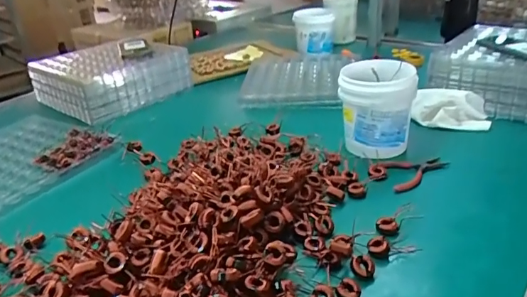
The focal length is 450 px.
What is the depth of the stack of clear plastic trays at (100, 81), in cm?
110.9
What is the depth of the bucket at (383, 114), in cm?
79.2
